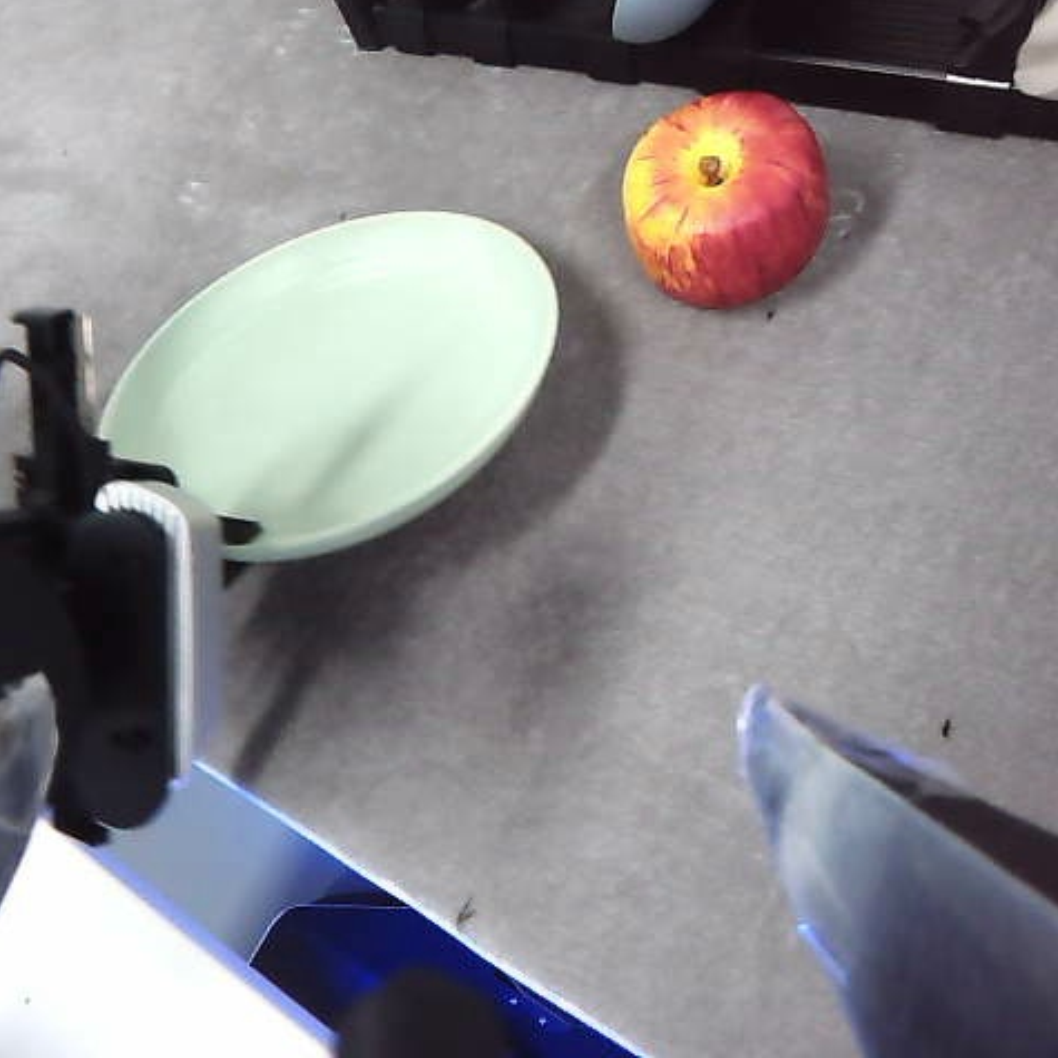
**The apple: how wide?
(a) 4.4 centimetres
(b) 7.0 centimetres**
b

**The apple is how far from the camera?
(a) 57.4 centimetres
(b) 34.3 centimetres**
b

